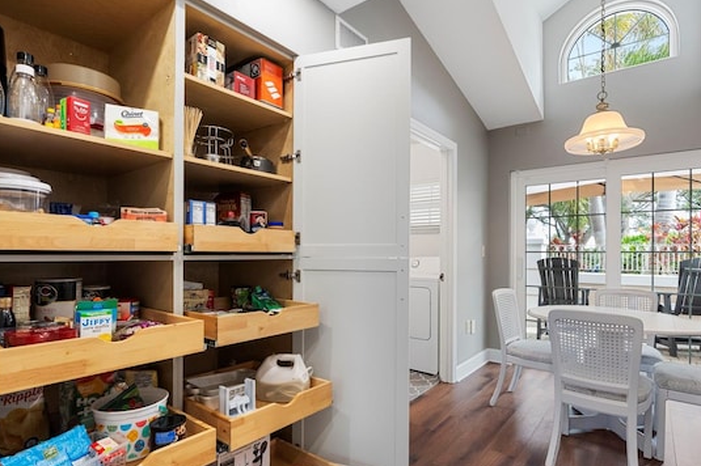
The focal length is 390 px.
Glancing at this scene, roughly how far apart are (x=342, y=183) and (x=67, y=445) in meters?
1.30

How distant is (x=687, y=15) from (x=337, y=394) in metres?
4.13

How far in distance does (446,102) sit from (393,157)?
1.98 metres

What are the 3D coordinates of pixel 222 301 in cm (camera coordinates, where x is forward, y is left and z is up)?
(190, 63, -34)

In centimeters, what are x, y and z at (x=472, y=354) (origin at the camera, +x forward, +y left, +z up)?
(363, -118, -118)

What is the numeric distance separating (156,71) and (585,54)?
3.95 meters

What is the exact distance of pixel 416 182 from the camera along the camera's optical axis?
3.91m

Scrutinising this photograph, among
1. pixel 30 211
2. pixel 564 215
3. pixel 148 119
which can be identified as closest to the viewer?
pixel 30 211

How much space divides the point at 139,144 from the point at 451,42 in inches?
105

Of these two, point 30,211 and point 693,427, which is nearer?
point 30,211

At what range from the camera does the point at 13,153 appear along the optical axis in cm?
137

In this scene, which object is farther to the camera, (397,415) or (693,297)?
(693,297)

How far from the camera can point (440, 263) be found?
10.9 ft

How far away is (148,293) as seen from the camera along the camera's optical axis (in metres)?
1.53

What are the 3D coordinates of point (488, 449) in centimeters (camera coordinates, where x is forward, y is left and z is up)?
(214, -80, -126)

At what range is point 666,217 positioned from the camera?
10.7 ft

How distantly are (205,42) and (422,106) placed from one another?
72.7 inches

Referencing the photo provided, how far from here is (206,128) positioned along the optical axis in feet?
5.77

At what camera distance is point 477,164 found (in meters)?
3.87

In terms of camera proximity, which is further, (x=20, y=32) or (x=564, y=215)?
(x=564, y=215)

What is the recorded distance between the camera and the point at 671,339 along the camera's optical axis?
10.6ft

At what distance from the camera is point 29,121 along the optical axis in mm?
1156

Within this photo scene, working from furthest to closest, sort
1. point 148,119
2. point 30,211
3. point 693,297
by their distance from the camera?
point 693,297
point 148,119
point 30,211
